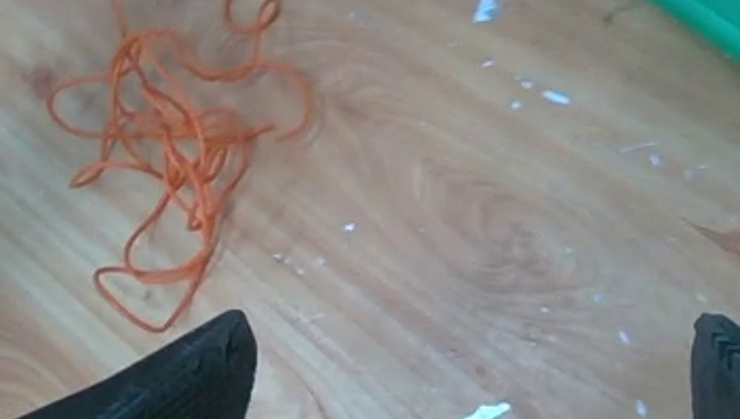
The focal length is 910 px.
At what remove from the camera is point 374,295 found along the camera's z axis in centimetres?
29.1

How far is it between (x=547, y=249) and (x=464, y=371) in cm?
4.5

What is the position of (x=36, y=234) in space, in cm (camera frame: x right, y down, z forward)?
(-11.7, 0.9, 34.6)

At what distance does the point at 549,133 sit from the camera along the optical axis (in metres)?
0.28

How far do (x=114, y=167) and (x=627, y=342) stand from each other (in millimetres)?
193

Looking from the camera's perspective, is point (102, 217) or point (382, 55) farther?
point (102, 217)

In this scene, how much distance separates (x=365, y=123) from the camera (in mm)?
309

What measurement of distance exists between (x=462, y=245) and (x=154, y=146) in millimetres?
122

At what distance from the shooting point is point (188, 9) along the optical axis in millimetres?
349

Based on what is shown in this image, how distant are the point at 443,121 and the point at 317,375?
91 mm

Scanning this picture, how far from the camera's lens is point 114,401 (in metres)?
0.11

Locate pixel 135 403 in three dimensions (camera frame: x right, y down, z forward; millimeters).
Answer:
(-26, 22, 107)

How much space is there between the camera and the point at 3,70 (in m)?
0.37

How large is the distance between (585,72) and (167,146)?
0.15m

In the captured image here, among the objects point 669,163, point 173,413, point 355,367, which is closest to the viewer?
point 173,413

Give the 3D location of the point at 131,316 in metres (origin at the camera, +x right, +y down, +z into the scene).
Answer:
(-0.079, 0.036, 0.322)

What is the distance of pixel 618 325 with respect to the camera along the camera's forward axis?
0.849ft

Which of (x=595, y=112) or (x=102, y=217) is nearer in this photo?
(x=595, y=112)

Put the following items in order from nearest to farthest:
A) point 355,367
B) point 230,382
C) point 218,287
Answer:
point 230,382 < point 355,367 < point 218,287

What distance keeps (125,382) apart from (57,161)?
0.25m

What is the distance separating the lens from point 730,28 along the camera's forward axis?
0.23 meters

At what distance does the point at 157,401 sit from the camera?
111 millimetres

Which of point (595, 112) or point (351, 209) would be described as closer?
point (595, 112)
